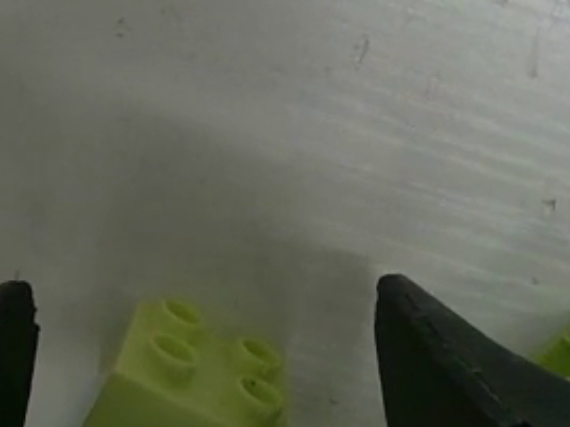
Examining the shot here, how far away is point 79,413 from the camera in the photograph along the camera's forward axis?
165 mm

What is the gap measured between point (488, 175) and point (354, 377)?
0.05 m

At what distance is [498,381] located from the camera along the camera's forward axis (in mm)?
96

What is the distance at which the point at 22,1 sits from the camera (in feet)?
0.47

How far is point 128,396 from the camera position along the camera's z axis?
5.14 inches

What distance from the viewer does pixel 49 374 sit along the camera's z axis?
162 millimetres

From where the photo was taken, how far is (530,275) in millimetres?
159

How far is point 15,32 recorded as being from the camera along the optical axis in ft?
0.47

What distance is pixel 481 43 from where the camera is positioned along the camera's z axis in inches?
5.79

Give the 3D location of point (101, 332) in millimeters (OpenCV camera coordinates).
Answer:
(-35, 23, 160)

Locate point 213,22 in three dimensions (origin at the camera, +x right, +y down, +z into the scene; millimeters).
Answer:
(-12, -33, 145)

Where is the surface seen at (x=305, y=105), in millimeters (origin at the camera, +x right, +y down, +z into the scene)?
(3, -19, 149)

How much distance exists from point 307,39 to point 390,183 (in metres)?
0.03

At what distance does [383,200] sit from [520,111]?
0.094ft

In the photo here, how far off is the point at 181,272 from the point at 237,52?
0.139 ft

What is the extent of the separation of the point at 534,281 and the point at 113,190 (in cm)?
8.0

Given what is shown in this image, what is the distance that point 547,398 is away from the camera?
9.1 centimetres

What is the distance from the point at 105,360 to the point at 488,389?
0.09m
